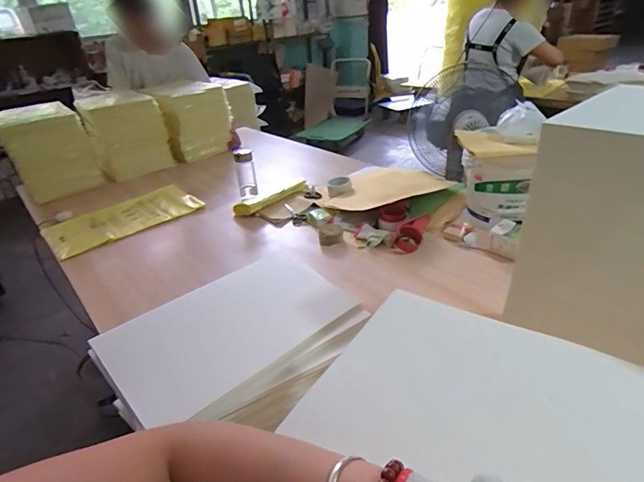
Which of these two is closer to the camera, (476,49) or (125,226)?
(125,226)

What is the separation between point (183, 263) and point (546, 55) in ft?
6.98

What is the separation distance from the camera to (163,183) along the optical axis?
1.86 metres

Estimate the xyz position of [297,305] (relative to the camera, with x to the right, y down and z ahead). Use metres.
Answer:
(-0.047, 0.124, 0.802)

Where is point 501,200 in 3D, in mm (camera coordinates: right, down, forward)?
(500, -113, 1151)

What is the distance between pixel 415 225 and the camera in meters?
1.18

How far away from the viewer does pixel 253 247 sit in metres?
1.30

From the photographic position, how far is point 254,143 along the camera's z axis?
2.26 metres

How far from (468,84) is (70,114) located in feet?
6.32

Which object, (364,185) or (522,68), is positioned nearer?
(364,185)

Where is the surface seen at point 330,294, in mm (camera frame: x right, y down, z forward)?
(16, 103, 806)

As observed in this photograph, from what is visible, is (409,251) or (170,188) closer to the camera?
(409,251)

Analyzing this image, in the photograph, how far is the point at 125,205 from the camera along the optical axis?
5.353ft

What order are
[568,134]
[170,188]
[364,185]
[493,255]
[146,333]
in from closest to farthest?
[568,134] < [146,333] < [493,255] < [364,185] < [170,188]

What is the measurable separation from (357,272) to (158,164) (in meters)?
1.26

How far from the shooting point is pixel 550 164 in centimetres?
52.1

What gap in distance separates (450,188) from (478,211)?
0.24m

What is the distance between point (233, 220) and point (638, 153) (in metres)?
1.22

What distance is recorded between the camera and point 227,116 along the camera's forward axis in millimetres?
2071

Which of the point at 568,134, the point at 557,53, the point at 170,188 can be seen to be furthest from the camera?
the point at 557,53

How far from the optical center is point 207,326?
0.78 m

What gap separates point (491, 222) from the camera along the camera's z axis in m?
1.17

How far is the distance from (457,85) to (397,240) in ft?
4.99
